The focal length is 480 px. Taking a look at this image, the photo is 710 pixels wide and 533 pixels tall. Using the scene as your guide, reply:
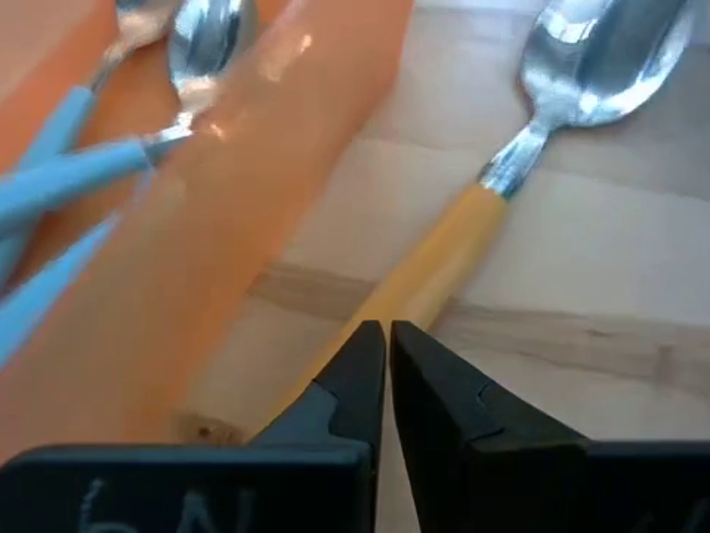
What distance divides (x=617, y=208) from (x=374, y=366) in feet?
0.33

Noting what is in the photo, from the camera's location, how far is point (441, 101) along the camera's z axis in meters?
0.15

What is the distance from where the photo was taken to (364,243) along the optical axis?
14.0cm

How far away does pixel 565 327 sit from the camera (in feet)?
0.42

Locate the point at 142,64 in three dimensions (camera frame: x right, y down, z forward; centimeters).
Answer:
(-7.3, -7.0, 16.4)

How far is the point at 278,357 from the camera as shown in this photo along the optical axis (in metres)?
0.13

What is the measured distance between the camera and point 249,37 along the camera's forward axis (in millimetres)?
151

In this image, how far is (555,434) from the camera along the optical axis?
59 millimetres

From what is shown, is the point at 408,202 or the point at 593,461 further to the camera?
the point at 408,202

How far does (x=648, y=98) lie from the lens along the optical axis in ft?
0.49

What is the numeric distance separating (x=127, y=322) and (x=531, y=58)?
135 mm

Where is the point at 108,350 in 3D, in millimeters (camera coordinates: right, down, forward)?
(-57, 19, 110)

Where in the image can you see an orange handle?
(389, 313)

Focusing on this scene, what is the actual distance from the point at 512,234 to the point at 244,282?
7.7 centimetres

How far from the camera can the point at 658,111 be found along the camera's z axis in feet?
0.49

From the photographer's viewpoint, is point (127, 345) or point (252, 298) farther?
point (252, 298)

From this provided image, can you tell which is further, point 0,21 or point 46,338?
point 0,21

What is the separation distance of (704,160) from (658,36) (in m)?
0.04
